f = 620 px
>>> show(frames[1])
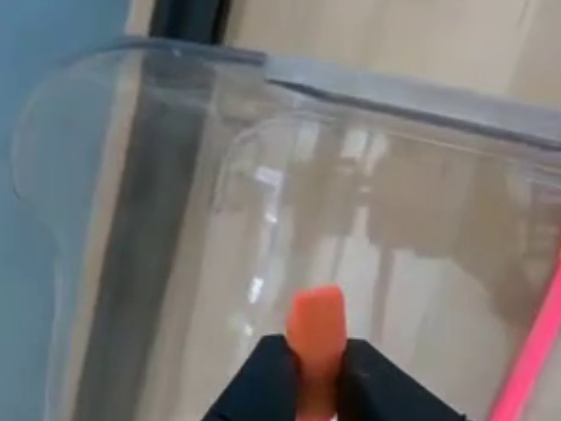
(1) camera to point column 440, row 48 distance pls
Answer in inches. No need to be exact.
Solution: 8
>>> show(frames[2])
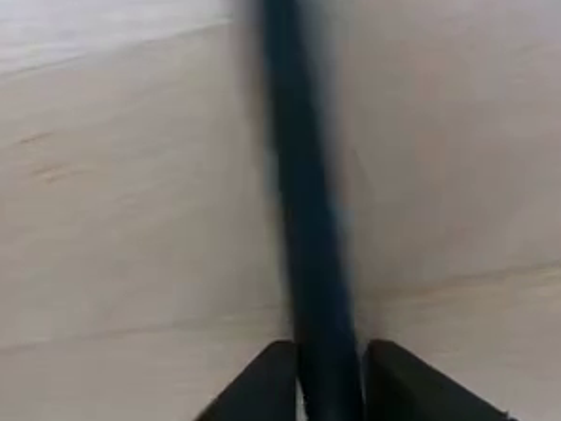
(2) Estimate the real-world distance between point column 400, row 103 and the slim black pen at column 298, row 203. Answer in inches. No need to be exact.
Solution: 1
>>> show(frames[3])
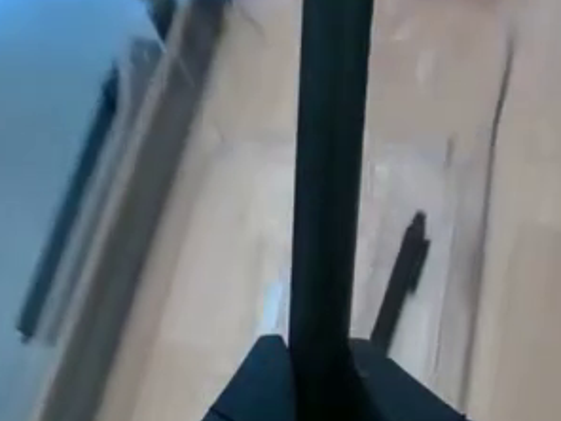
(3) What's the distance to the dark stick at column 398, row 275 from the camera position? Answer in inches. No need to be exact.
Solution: 12
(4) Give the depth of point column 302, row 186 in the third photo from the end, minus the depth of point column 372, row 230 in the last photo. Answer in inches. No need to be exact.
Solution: -4
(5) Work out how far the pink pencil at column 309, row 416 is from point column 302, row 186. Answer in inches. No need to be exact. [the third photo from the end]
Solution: 6
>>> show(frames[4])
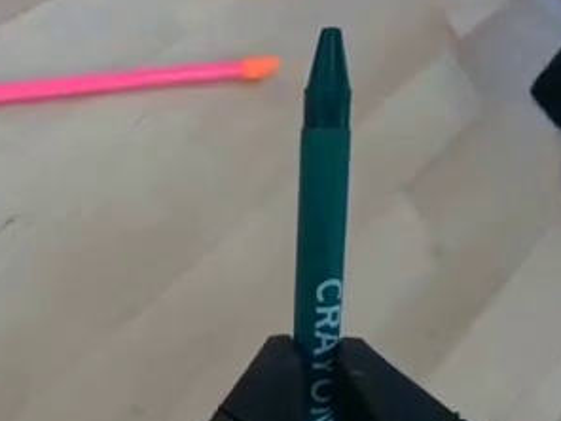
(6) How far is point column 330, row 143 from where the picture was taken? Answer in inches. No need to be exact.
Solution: 4
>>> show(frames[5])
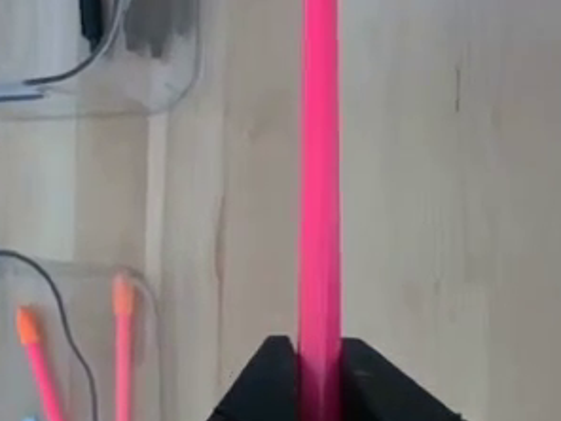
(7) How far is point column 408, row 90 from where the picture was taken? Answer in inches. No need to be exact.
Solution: 13
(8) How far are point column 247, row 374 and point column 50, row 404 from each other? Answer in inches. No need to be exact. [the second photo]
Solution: 2
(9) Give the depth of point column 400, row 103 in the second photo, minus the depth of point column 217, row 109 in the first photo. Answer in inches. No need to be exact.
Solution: -5
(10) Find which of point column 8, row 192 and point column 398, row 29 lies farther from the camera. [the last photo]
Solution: point column 8, row 192
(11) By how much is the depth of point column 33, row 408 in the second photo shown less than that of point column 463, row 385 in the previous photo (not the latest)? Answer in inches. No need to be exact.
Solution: 10
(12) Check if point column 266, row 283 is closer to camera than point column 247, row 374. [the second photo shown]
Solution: Nope
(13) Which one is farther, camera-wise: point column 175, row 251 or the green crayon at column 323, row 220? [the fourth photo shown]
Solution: point column 175, row 251
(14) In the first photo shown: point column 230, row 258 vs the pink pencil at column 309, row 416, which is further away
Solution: point column 230, row 258
